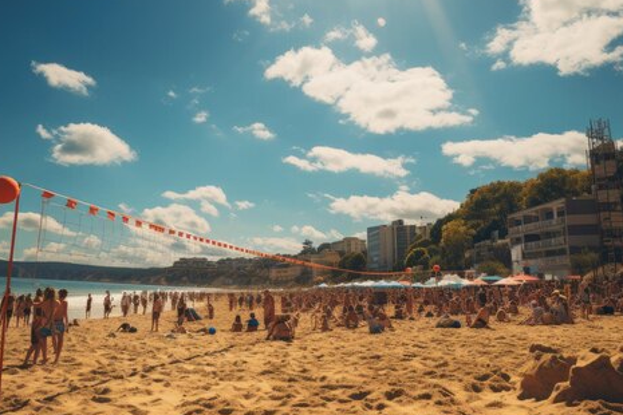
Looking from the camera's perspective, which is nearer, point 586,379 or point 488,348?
point 586,379

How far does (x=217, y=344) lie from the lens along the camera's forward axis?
9532 millimetres

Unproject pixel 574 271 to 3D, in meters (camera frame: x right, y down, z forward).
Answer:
(22.51, 5.47, 36.30)

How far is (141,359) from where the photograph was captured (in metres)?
7.61

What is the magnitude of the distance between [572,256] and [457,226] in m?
22.9

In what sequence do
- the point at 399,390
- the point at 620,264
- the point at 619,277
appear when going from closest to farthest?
the point at 399,390 < the point at 619,277 < the point at 620,264

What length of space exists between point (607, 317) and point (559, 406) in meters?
11.0

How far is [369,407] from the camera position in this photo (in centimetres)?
457

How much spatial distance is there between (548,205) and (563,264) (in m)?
6.71

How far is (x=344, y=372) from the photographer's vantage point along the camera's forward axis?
244 inches

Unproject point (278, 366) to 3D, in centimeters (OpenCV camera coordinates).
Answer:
(-54, 255, 686)

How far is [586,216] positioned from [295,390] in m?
42.8

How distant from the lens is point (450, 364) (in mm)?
6357

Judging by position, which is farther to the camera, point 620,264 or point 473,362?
point 620,264

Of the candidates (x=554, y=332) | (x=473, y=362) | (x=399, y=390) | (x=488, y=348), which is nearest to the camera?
(x=399, y=390)

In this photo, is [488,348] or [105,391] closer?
[105,391]

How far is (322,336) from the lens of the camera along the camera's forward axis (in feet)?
35.7

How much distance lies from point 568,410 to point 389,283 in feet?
66.3

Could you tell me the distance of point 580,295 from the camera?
1403cm

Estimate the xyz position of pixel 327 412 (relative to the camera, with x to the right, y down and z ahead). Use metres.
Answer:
(0.17, 2.13, 4.44)

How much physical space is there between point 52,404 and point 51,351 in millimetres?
4374

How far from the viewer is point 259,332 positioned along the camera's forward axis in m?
11.9

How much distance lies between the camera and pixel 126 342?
9.97m
